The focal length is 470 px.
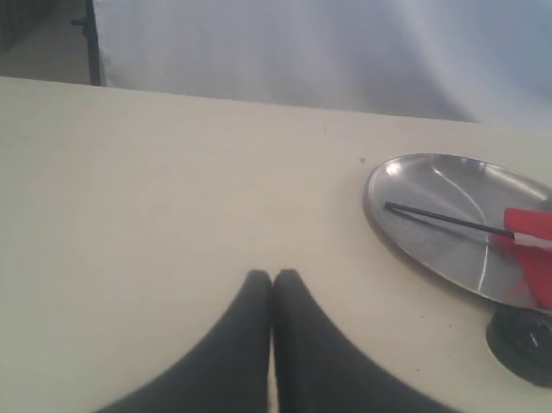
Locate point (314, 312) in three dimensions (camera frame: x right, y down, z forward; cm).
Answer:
(0.8, 2.1, 9.4)

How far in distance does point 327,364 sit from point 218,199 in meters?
0.41

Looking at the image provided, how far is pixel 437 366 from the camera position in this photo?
347mm

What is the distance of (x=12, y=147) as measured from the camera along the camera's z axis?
495mm

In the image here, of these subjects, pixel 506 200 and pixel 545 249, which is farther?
pixel 506 200

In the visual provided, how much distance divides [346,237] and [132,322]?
0.710 ft

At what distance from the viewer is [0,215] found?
40.4 centimetres

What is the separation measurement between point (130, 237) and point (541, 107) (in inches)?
49.62

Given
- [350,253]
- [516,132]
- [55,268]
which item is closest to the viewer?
[55,268]

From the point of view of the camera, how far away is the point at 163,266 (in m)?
0.39

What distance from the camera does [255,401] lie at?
6.2 cm

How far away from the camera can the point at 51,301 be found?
0.34m

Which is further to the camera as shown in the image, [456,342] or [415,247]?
[415,247]

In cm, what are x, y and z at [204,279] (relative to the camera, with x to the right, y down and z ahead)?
(-5.7, 5.9, 38.0)

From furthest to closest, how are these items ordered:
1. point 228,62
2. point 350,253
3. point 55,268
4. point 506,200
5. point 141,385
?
1. point 228,62
2. point 506,200
3. point 350,253
4. point 55,268
5. point 141,385

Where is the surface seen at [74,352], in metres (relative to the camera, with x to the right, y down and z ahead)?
(-0.129, 0.094, 0.307)

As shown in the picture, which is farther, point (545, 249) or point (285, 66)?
point (285, 66)

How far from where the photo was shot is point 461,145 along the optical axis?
71.6 centimetres

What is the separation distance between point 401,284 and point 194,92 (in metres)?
0.82

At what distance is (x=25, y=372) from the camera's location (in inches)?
11.46

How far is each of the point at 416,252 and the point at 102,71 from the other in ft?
2.82

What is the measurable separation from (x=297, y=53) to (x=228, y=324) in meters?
1.07

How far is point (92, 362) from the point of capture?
0.996 ft
